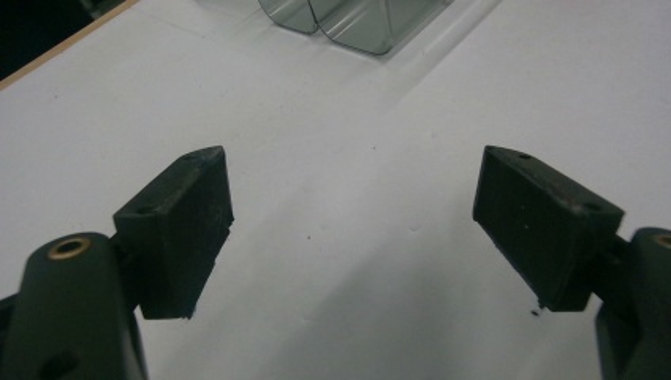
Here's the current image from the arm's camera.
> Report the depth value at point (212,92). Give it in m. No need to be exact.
0.22 meters
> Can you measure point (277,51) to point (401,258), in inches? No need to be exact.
7 inches
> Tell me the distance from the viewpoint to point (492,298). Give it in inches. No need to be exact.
4 inches
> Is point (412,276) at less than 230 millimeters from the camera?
yes
